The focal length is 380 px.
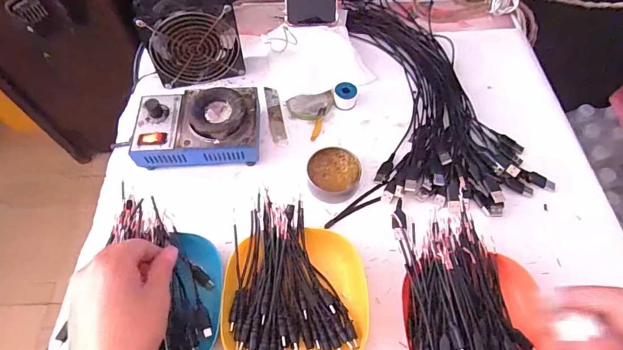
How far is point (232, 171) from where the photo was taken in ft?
1.582

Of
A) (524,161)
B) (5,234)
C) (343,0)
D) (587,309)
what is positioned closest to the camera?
(587,309)

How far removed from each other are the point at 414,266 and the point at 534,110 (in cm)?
29.8

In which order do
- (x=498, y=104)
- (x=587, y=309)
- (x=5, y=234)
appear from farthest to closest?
(x=5, y=234) > (x=498, y=104) > (x=587, y=309)

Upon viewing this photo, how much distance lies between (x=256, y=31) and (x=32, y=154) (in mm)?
923

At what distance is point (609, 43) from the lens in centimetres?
77.1

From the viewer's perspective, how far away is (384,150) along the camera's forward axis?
1.602ft

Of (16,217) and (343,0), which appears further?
(16,217)

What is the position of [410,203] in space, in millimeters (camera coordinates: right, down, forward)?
(115, 33, 443)

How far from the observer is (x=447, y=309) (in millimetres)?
353

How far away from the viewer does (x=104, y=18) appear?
0.669 m

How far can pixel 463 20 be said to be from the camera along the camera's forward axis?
0.613 metres

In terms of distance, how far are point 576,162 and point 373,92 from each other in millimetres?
268

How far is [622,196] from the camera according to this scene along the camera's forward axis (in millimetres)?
768

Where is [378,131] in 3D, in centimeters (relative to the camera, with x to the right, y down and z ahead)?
(8.9, -5.8, 50.8)

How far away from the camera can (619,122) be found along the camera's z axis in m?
0.821

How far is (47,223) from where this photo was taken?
3.777 feet

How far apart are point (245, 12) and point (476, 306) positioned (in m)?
0.530

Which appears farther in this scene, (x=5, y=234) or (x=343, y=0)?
(x=5, y=234)

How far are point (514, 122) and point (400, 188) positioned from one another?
19.6 centimetres

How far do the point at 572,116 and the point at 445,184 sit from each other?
2.117ft

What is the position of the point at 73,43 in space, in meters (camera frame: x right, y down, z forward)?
(-0.451, -0.250, 0.725)
